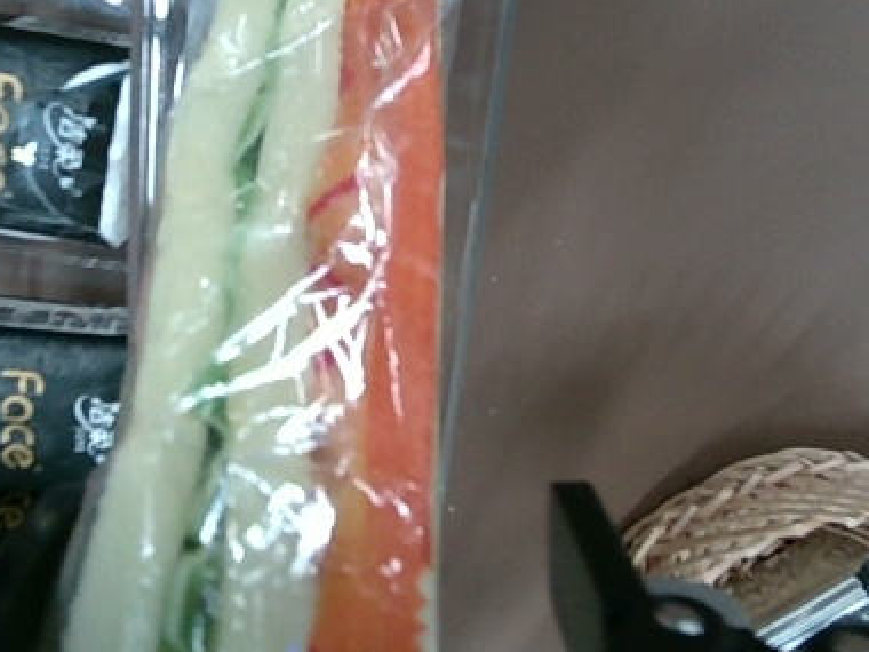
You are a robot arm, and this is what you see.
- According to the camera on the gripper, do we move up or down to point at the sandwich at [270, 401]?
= up
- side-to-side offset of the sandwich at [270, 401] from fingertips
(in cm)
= 0.7 to the left
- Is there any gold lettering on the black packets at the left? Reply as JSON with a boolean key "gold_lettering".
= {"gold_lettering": true}
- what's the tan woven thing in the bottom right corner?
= It's a wicker basket.
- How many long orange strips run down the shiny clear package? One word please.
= One
